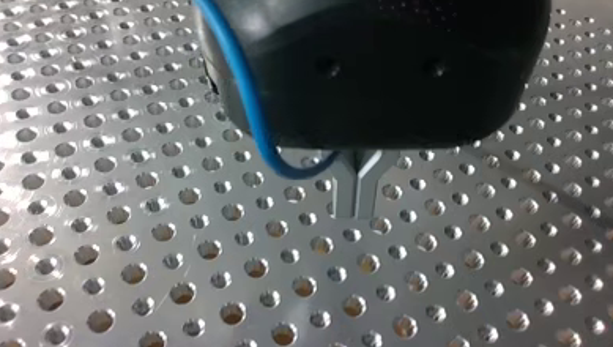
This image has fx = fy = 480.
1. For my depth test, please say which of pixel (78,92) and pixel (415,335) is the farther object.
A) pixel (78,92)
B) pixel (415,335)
A
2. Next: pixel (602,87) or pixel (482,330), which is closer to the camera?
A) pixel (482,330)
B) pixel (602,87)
A
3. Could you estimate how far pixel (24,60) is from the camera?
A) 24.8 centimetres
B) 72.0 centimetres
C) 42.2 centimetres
A
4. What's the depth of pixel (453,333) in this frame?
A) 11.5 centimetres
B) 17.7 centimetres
B
